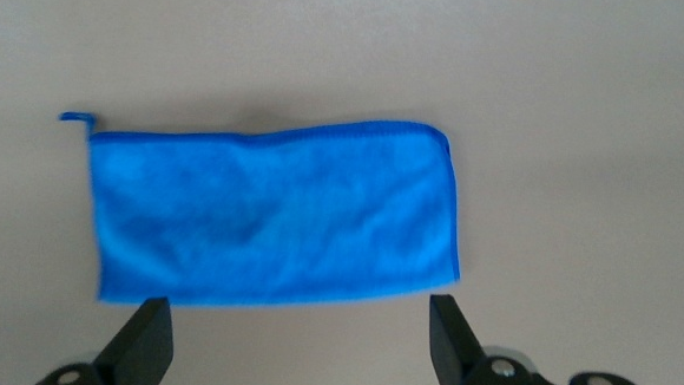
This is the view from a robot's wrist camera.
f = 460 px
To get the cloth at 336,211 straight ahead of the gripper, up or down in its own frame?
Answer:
Down.
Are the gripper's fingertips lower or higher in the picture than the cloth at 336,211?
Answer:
Lower.
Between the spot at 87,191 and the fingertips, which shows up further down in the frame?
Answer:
The fingertips.
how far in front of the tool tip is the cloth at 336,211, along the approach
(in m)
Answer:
0.204 metres.
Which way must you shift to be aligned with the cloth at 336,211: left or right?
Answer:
Right.
